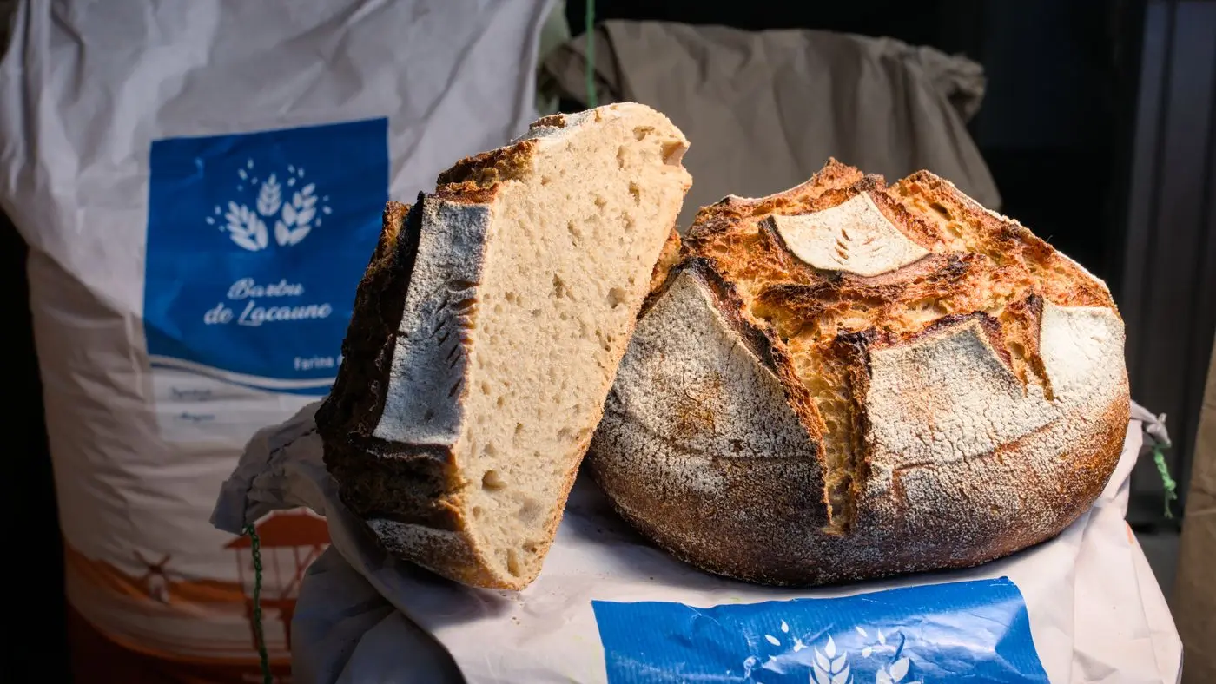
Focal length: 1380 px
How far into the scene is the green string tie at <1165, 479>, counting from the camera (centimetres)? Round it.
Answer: 82 centimetres.
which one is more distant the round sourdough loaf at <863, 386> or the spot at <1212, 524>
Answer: The spot at <1212, 524>.
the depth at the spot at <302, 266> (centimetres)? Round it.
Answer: 99 centimetres.
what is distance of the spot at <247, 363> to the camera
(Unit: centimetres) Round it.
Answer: 98 centimetres.
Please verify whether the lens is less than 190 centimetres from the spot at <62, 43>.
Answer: Yes.
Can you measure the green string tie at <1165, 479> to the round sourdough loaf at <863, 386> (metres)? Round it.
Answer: 0.26 metres.
